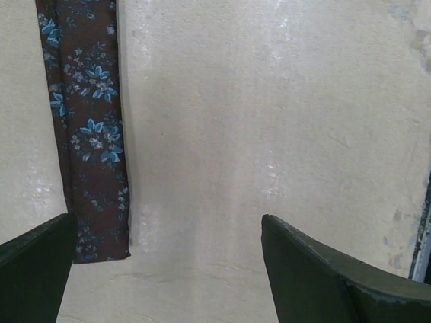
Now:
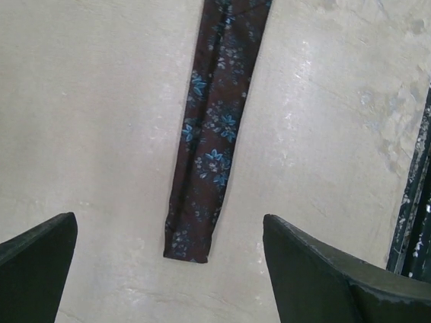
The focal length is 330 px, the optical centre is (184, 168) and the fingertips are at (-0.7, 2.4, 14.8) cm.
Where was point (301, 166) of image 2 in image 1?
[309, 89]
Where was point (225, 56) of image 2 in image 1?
out of view
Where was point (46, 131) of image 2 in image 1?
out of view
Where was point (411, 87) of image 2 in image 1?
out of view
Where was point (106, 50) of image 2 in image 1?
out of view
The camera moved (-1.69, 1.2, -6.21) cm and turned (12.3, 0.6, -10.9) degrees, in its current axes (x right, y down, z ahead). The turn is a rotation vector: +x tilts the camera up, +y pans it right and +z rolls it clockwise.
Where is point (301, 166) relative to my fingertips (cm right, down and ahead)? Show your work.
In image 1: (309, 89)
Lens distortion: small
Without the rotation = (309, 89) rotated by (-12.3, -0.6, 10.9) degrees = (308, 185)
Parallax in y = 185 − 166 = 19 px
Pixels from centre = 185 − 168 = 17 px
Depth = (focal length × move down − pixels from centre × move ahead) ÷ parallax = (330 × 1.2 − 17 × (-6.21)) ÷ 19 = (396 − (-105.57)) ÷ 19 = 501.57 ÷ 19 = 26.4 cm
Right of the camera = (x − centre x) × depth ÷ focal length = (301 − 184) × 26.4 ÷ 330 = 9.4 cm
Down from the camera = (y − centre y) × depth ÷ focal length = (166 − 168) × 26.4 ÷ 330 = -0.2 cm
From the fingertips = (right, down, depth) − fingertips = (9.4, -0.2, 26.4) − (-0.7, 2.4, 14.8) = (10.1, -2.6, 11.6) cm
Would closing now pinch that exact spot? no
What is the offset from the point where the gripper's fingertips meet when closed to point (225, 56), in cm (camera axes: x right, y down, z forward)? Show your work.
In image 1: out of view, so can't triangulate
Estimated depth ≈ 25.4 cm
Right of the camera = (x − centre x) × depth ÷ focal length = (225 − 184) × 25.4 ÷ 330 = 3.2 cm
Down from the camera = (y − centre y) × depth ÷ focal length = (56 − 168) × 25.4 ÷ 330 = -8.6 cm
From the fingertips = (right, down, depth) − fingertips = (3.2, -8.6, 25.4) − (-0.7, 2.4, 14.8) = (3.9, -11.0, 10.6) cm
Would closing now pinch that exact spot? no
